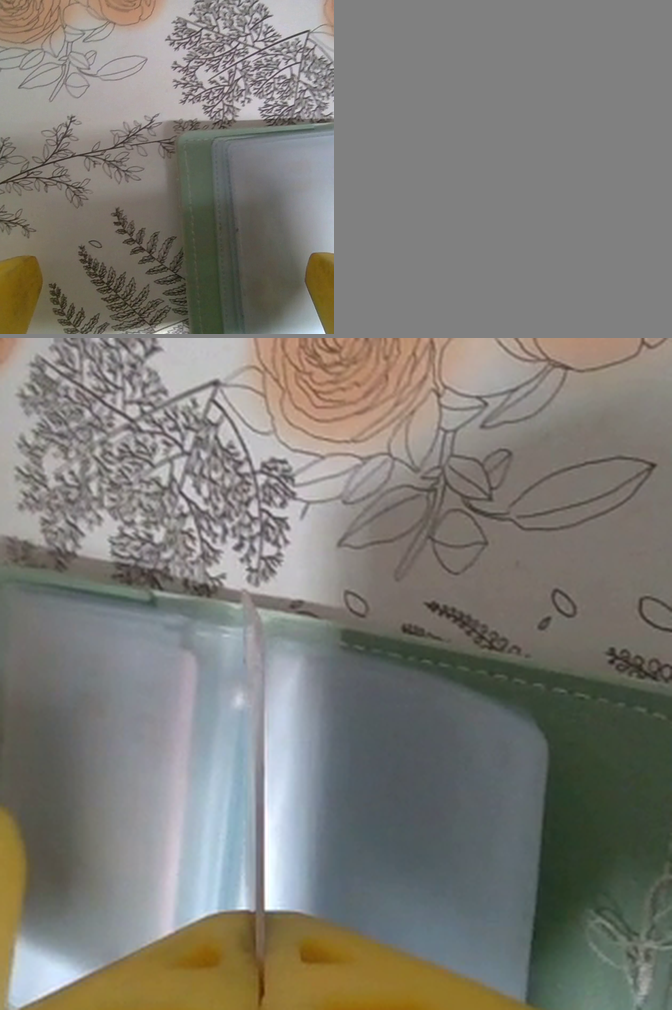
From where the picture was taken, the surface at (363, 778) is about 5.5 in away.
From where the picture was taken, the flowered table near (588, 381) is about 4.7 in away.
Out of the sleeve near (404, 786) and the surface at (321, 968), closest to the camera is the surface at (321, 968).
